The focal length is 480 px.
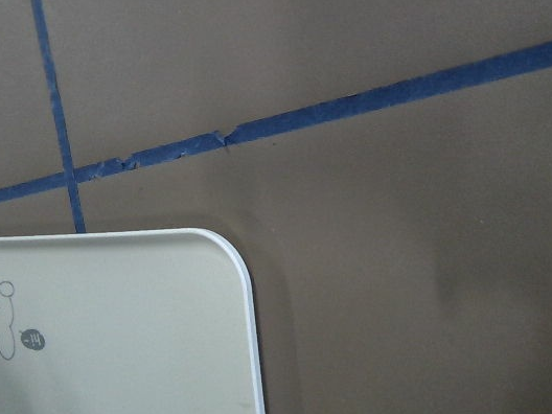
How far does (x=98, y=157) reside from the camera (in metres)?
0.31

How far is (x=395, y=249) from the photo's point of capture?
0.23 meters

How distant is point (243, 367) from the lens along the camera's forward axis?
275 mm

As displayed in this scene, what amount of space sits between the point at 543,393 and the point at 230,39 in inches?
8.83

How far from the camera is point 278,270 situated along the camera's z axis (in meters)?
0.26

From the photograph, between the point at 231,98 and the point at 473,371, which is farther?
the point at 231,98

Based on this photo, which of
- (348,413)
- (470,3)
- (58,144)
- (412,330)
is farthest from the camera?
(58,144)

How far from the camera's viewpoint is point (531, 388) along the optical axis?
0.674 feet

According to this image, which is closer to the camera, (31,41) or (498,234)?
(498,234)

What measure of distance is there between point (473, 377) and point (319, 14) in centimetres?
18.4

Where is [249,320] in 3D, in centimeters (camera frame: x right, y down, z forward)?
(-1.4, 6.2, 26.4)

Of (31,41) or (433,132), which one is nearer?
(433,132)

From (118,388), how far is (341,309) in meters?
0.18

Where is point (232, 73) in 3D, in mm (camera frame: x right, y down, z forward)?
(-23, -71, 258)

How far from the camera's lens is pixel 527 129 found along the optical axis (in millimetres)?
194

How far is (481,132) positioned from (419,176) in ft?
0.10

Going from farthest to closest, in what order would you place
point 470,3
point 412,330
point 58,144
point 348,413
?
1. point 58,144
2. point 348,413
3. point 412,330
4. point 470,3

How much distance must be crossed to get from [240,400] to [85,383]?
0.431 ft

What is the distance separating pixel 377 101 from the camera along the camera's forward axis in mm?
222

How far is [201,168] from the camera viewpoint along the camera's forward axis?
0.28m

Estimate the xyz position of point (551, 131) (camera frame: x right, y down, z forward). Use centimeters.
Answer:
(11.1, -3.0, 19.0)

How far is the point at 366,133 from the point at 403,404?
0.13 m

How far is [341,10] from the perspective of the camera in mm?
226
